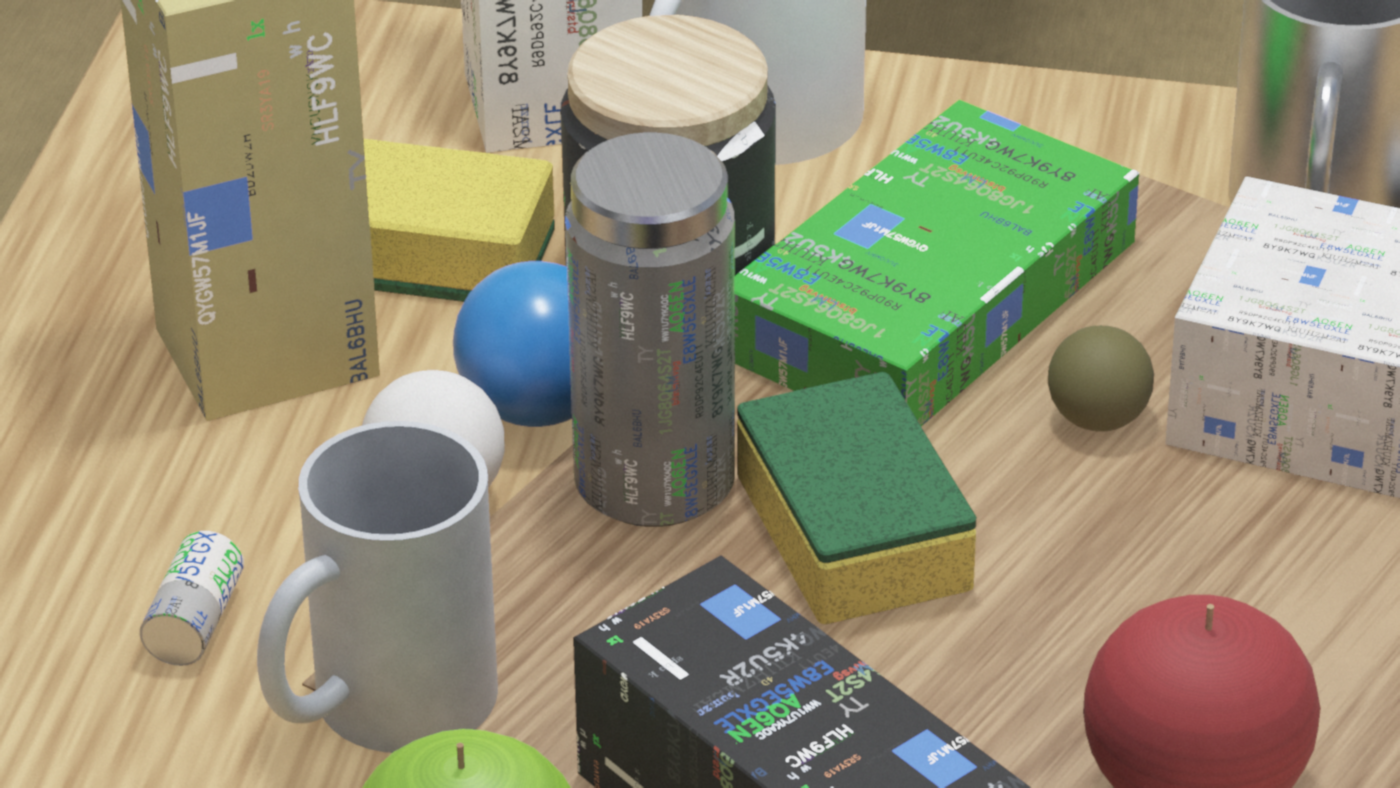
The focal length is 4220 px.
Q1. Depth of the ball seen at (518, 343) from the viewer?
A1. around 5.5 feet

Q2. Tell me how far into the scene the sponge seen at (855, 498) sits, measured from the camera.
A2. around 5.3 feet

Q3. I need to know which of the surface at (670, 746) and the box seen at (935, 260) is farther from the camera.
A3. the box seen at (935, 260)

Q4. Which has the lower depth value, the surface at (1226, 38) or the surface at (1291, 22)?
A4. the surface at (1291, 22)

